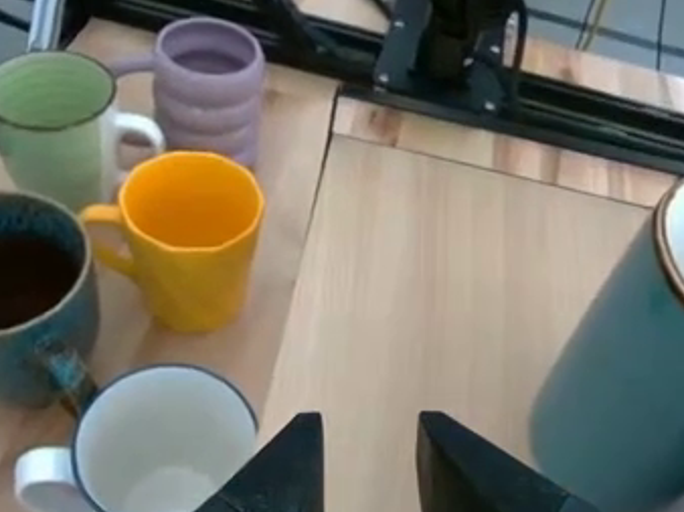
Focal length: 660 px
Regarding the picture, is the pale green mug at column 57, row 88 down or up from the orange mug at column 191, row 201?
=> Up
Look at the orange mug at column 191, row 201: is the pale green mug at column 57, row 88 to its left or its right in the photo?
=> Left
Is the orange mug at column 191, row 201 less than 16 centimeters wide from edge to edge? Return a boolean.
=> True
